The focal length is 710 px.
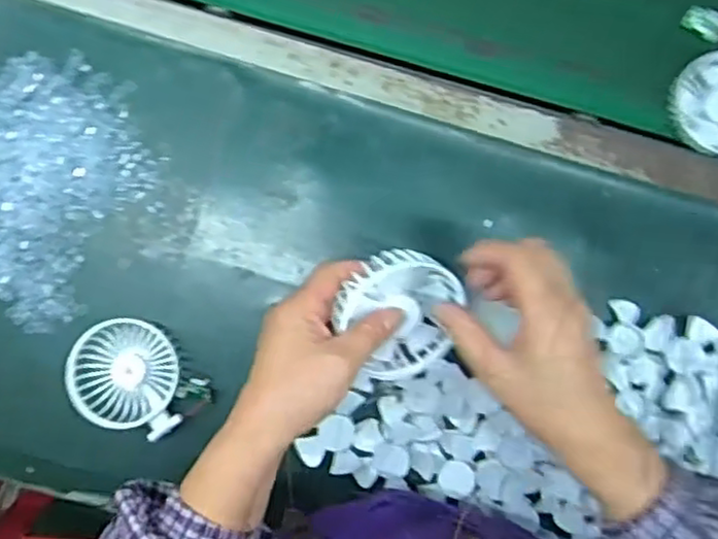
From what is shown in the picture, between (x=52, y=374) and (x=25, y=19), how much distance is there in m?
0.316

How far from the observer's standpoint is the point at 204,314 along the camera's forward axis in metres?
0.632

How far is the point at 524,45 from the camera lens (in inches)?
29.40

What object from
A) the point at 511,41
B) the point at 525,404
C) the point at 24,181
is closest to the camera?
the point at 525,404

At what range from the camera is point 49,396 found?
2.051 ft

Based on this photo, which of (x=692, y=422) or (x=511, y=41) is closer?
(x=692, y=422)

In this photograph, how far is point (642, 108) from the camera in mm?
676

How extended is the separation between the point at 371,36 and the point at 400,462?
46.3 cm

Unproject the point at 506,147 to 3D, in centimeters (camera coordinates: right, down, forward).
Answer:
(13.1, -10.9, 62.7)

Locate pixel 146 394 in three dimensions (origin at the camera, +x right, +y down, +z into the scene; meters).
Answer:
(-0.182, 0.106, 0.612)

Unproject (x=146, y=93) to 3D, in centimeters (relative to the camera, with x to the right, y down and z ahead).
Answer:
(-19.0, -15.8, 62.6)

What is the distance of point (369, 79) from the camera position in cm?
64.6

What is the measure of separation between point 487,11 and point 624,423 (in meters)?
0.509

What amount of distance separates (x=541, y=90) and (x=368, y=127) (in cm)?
21.4

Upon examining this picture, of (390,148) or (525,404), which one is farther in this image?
(390,148)

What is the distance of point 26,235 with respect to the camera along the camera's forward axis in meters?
0.622

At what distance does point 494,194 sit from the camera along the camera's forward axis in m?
0.642

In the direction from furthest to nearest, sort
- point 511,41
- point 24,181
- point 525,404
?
1. point 511,41
2. point 24,181
3. point 525,404

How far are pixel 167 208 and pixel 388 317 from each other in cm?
26.7

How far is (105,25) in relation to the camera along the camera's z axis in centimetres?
61.4

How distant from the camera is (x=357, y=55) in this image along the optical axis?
0.667m

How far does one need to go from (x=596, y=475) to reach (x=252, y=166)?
398 millimetres
